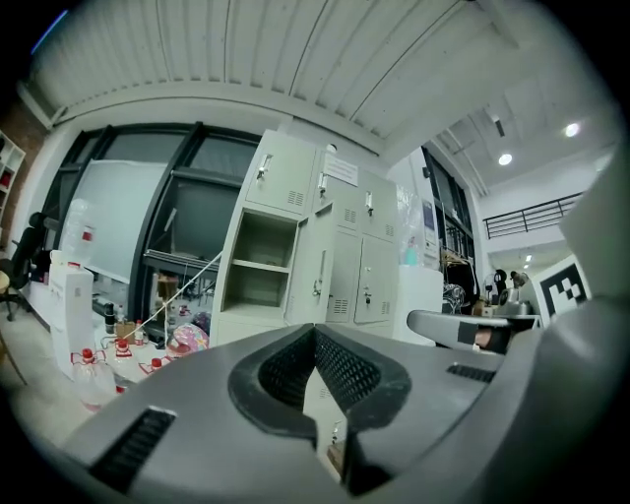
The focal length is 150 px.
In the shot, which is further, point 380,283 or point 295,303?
point 380,283

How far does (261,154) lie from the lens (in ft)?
2.002

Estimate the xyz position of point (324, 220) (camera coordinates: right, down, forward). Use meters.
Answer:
(0.028, -0.099, 0.457)

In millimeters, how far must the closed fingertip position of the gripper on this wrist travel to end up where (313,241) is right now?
388

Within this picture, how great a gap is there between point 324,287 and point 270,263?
0.668m

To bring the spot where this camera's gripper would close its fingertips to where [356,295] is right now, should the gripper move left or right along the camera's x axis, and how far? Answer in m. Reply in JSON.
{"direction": "right", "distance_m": 0.192}

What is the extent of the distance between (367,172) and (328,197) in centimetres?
37.6

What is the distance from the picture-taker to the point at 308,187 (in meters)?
0.674

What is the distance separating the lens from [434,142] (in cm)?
288.3

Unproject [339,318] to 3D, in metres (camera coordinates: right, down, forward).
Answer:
(0.109, 0.305, 0.637)

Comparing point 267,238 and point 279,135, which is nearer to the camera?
point 279,135

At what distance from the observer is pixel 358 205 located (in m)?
0.770

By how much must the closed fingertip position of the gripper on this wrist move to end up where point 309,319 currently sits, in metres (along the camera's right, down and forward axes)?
(-0.024, 0.140, 0.290)

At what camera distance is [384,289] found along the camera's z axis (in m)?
0.755

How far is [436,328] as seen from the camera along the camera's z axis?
109 mm

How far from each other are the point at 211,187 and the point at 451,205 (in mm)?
5550

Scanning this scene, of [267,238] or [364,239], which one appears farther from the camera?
[267,238]

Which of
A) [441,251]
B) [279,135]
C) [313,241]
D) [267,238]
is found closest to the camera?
[313,241]

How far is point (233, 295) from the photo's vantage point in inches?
33.43

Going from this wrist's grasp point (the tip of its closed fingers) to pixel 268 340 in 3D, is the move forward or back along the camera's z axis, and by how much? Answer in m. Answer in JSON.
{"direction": "back", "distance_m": 0.029}

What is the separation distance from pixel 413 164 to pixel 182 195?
3.161 metres

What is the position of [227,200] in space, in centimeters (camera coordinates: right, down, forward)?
(-82.6, -48.5, 125.0)

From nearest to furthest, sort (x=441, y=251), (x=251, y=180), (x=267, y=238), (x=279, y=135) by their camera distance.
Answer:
(x=251, y=180) < (x=279, y=135) < (x=267, y=238) < (x=441, y=251)

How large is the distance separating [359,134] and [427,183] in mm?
1537

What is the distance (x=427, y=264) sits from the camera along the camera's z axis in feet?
5.533

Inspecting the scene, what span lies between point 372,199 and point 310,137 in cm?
106.6

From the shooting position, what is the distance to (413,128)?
110.0 centimetres
